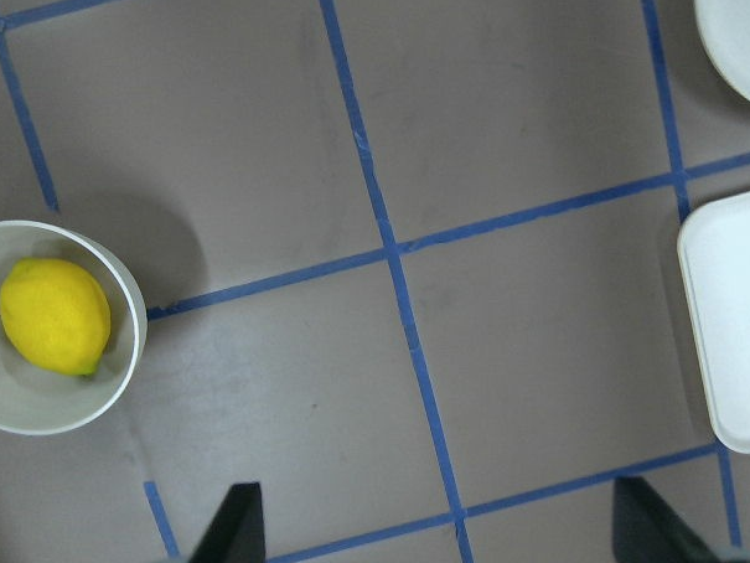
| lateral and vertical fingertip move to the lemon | Left 25.9 cm, then up 1.5 cm |
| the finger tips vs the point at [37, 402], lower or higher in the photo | Lower |
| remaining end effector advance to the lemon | 25.7 cm |
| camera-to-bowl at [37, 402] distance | 44.3 cm |
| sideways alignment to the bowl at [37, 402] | Left 28.8 cm |
